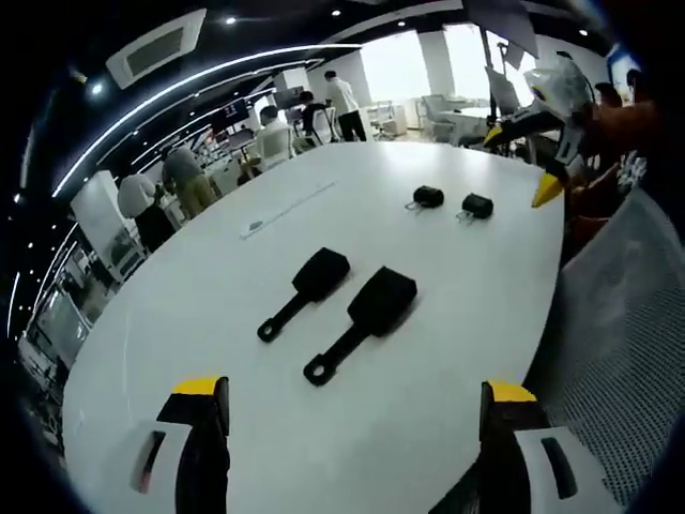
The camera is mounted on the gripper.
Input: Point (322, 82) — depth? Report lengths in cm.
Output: 290.9 cm, roughly.
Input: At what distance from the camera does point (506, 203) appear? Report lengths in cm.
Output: 35.1 cm from the camera.
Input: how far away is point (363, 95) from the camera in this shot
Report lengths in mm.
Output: About 3494 mm from the camera.
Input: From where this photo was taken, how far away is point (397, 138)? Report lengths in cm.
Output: Point (397, 138) sits about 347.8 cm away.
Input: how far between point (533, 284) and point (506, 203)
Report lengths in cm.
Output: Close to 20.7 cm.
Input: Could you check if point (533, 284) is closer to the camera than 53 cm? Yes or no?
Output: Yes.
